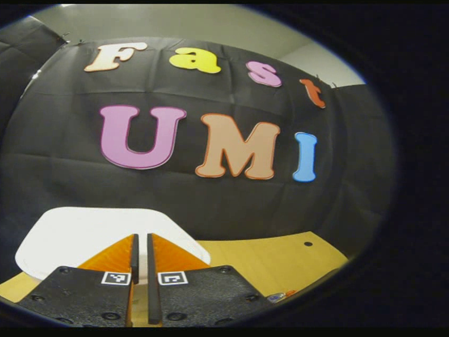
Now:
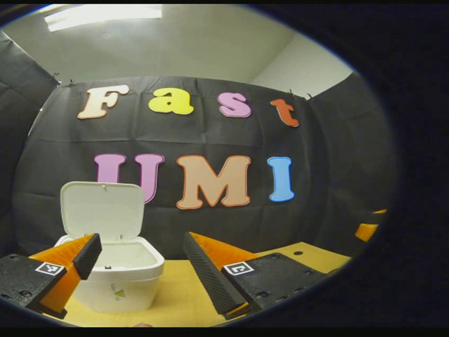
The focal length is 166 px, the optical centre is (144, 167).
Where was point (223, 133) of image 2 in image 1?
[252, 97]
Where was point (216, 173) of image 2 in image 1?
[244, 138]
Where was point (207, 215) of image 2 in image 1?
[226, 187]
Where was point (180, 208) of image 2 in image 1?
[198, 175]
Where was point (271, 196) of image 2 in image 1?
[294, 174]
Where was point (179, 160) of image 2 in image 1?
[204, 118]
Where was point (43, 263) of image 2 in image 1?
on the gripper
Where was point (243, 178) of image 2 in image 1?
[271, 149]
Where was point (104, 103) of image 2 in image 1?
[117, 57]
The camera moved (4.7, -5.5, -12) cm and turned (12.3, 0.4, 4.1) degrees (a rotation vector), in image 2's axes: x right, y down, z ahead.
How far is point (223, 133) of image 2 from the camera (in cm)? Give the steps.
Match in image 1: (252, 97)
Lens distortion: too large to triangulate
Estimated depth ≈ 71.1 cm
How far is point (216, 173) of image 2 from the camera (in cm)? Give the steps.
Match in image 1: (244, 138)
Lens distortion: too large to triangulate
Estimated depth ≈ 67.0 cm
